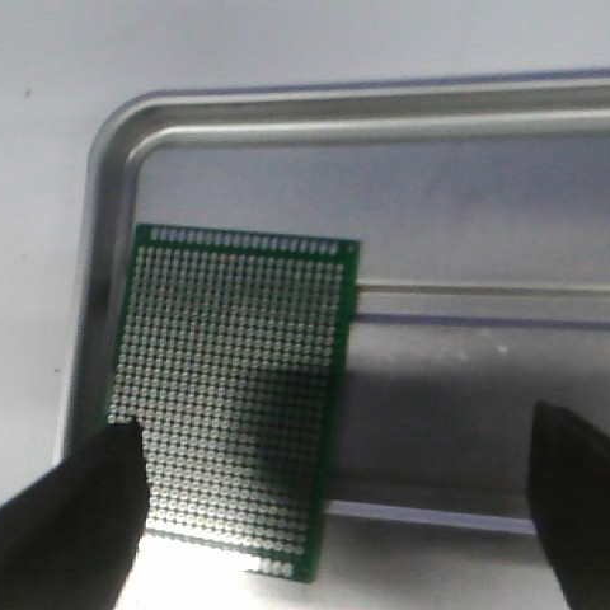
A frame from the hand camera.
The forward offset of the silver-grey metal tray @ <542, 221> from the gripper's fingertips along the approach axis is 4.8 centimetres.
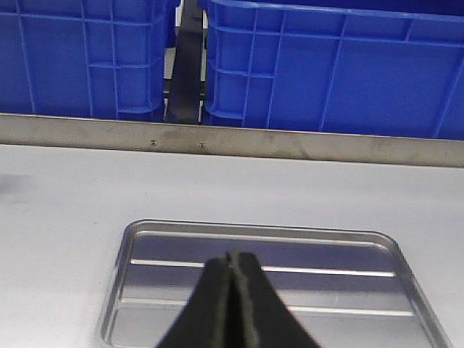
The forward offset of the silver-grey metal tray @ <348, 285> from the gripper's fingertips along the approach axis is 24.1 centimetres.
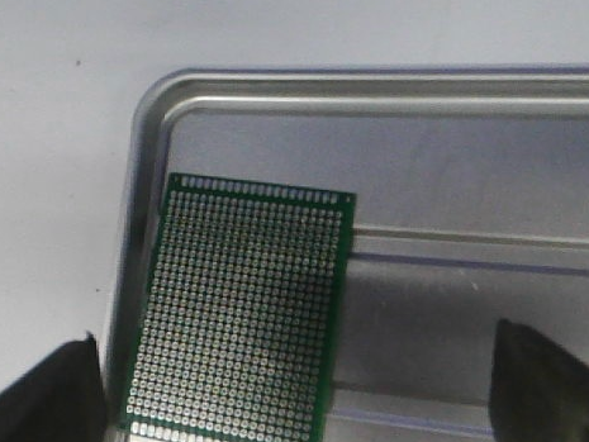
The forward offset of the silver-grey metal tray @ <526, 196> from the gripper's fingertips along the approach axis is 7.1 centimetres.
